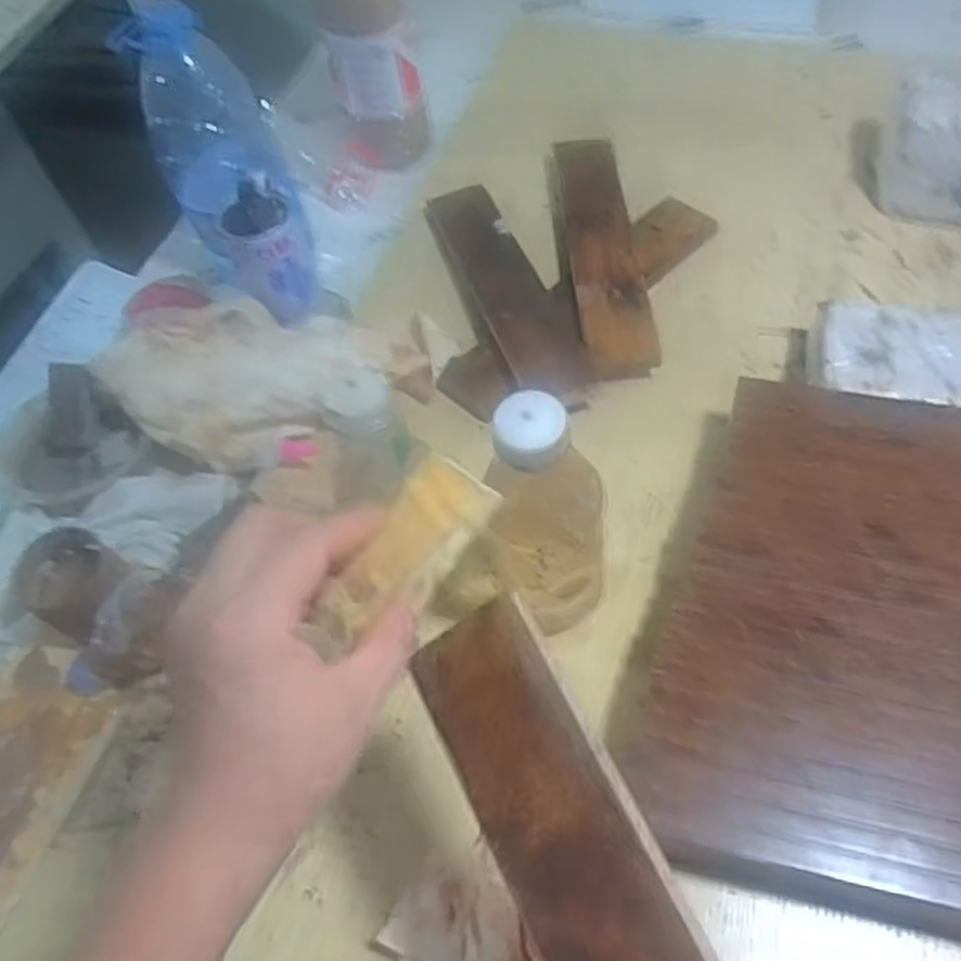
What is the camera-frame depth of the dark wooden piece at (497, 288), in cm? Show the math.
Edges: (457, 189), (489, 419)
Physical span parallel to the image plane: about 21.0 cm
Span in pixels = sqrt((489 - 457)^2 + (419 - 189)^2) = 232 px
Focal length: about 810 px
Distance = focal length * physical span / span in pixels = 810 * 21.0 / 232 = 73.3 cm
